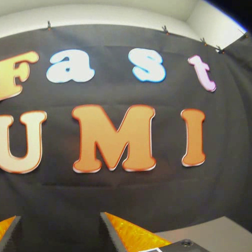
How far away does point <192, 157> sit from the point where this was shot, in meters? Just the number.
0.786
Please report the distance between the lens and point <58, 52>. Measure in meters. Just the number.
0.786
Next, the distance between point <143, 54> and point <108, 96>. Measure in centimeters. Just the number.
39.3
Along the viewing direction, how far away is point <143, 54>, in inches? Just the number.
34.2
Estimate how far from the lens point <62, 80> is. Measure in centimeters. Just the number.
74.2
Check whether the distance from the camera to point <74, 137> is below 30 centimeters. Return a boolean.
false
